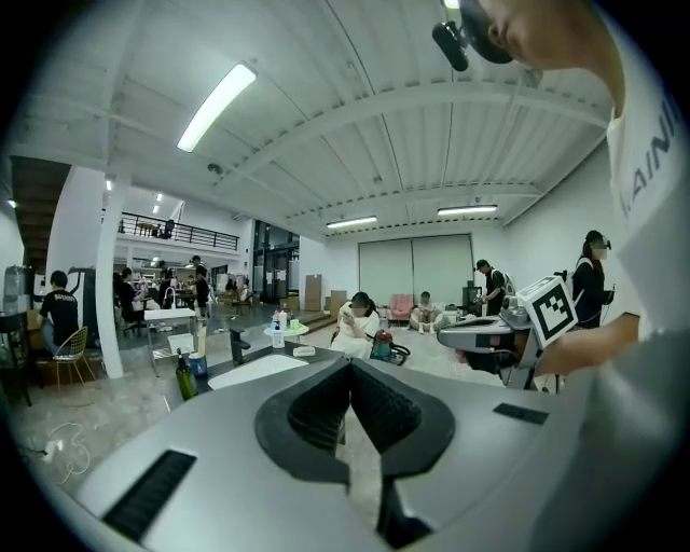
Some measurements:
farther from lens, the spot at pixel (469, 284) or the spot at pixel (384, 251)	The spot at pixel (384, 251).
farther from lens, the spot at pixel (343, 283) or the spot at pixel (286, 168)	The spot at pixel (343, 283).
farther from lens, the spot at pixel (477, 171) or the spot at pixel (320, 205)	The spot at pixel (320, 205).
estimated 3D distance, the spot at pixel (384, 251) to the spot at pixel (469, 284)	256 centimeters.
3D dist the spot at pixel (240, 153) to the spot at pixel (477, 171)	346 centimeters.
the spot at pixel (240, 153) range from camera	163 centimeters.
